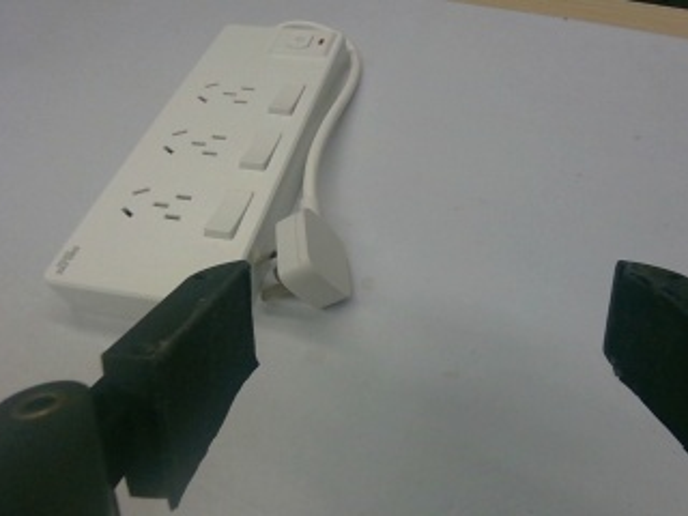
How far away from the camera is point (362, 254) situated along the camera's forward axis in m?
0.23

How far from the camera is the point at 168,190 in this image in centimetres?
23.6

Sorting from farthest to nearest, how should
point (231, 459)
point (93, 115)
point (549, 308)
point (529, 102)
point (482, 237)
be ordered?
point (93, 115)
point (529, 102)
point (482, 237)
point (549, 308)
point (231, 459)

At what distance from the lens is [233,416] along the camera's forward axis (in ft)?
0.63

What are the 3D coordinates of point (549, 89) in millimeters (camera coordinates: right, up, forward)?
(134, 110, 293)

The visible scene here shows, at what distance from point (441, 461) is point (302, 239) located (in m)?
0.10

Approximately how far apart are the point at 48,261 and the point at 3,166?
0.09 metres

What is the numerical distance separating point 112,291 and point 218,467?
3.34 inches

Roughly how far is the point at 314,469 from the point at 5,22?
0.45m

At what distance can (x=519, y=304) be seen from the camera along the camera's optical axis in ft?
0.68

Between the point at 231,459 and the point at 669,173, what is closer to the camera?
the point at 231,459

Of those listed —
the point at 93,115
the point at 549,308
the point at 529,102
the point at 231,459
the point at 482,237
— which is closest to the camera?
the point at 231,459

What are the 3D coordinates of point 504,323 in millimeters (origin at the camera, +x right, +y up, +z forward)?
(71, -29, 201)

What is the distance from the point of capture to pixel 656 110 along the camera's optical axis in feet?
0.89

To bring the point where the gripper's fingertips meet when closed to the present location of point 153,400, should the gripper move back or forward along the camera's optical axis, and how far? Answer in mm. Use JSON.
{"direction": "back", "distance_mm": 44}

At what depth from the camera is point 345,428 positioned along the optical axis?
18.3 centimetres

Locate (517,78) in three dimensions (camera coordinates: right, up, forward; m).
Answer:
(0.116, 0.120, 0.302)

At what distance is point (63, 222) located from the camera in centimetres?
26.6

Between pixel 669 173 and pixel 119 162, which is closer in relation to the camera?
pixel 669 173

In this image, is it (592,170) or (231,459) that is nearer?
(231,459)

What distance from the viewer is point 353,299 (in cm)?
21.6

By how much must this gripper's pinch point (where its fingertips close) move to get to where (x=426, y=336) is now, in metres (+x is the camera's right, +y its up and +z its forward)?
(0.017, -0.028, 0.091)

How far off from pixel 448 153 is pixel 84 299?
0.649ft

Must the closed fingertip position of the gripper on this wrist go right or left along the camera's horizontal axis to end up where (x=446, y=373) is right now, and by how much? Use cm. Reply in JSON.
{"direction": "right", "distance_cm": 2.4}

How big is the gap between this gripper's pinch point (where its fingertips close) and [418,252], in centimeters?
11.9

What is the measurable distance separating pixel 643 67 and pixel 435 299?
0.23 meters

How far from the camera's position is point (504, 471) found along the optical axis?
0.547ft
